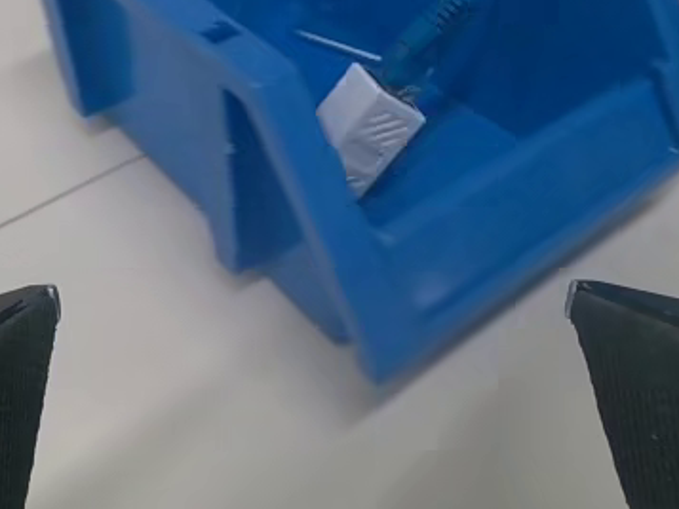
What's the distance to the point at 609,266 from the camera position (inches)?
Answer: roughly 8.5 inches
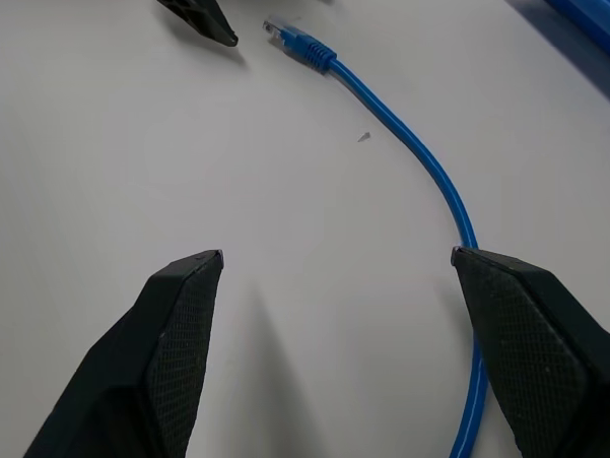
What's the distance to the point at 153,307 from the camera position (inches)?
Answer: roughly 2.7 inches
